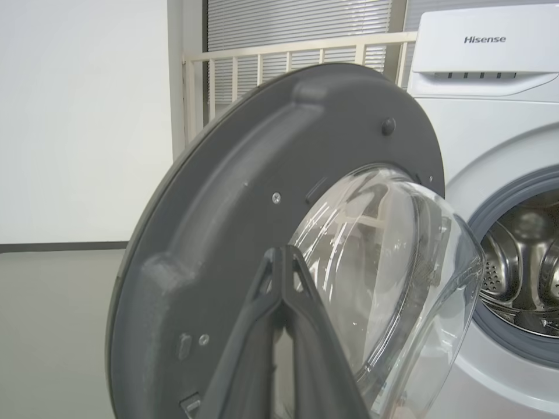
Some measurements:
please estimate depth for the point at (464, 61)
0.392 meters.
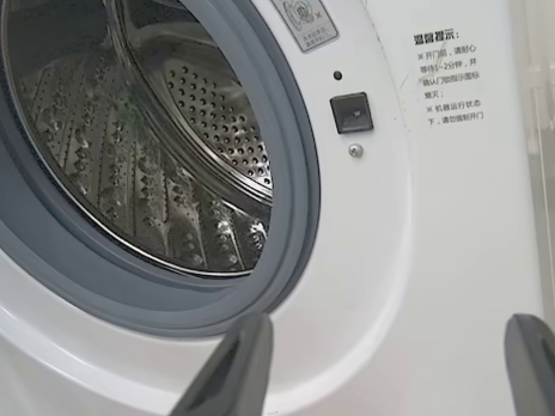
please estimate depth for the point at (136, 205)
0.707 meters.
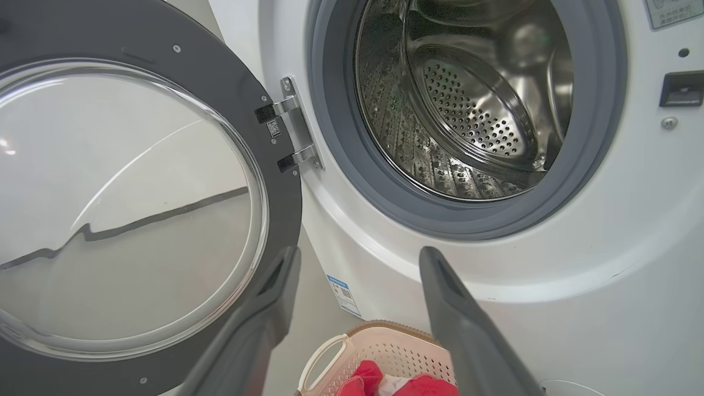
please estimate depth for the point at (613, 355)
0.269 meters.
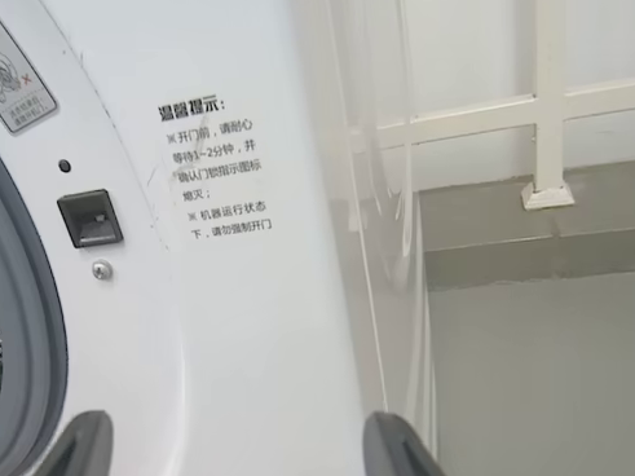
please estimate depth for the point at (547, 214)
0.981 meters.
